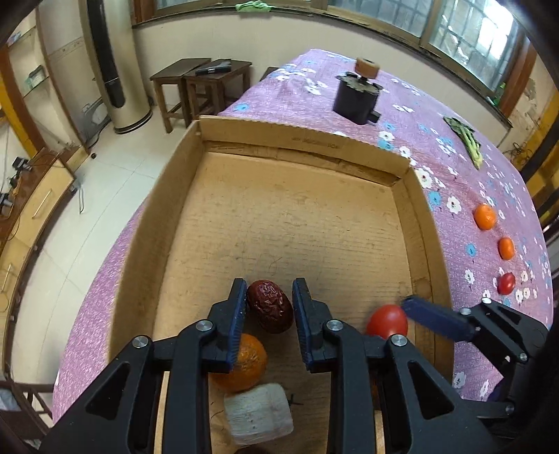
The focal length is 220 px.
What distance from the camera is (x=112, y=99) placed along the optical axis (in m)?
1.073

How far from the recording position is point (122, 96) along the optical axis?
1101mm

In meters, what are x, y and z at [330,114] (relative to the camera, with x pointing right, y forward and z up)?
(0.082, 0.251, 0.154)

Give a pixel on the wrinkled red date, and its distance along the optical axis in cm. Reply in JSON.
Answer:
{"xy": [269, 306], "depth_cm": 10.8}

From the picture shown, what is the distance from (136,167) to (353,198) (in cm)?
143.1

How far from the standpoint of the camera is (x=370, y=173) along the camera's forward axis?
0.620ft

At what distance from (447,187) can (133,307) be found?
342mm

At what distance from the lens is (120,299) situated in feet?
0.283

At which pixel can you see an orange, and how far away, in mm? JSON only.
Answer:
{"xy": [244, 363], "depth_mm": 86}

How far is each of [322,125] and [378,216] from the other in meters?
0.125

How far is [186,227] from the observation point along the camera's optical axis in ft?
0.483

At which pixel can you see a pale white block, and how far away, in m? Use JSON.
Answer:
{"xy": [257, 414], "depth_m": 0.071}

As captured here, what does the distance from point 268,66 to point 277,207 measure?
4.415 ft

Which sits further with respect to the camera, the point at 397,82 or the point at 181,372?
the point at 397,82

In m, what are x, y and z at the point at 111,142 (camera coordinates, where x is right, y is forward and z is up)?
(-1.279, 1.308, 0.705)

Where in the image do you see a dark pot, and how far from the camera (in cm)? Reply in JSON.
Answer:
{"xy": [356, 96], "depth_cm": 22.3}

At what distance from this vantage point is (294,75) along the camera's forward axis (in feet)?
0.987

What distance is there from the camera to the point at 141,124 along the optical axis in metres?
1.391

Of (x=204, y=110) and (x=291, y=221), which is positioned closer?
(x=291, y=221)

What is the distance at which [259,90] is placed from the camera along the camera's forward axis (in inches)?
10.52

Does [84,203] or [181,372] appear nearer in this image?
[181,372]

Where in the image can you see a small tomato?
(506,283)

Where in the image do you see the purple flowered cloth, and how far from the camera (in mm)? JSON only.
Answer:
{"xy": [436, 115], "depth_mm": 344}
